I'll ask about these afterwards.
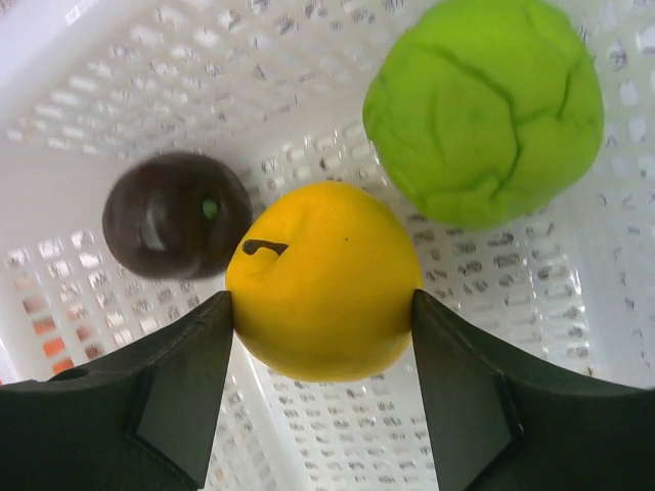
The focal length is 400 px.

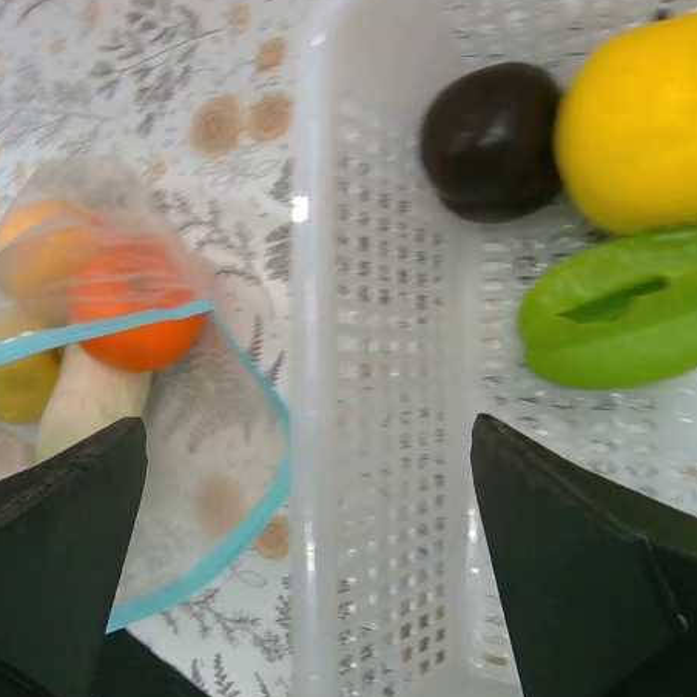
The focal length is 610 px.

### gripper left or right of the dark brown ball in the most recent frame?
left

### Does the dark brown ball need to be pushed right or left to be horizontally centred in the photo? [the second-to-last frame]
right

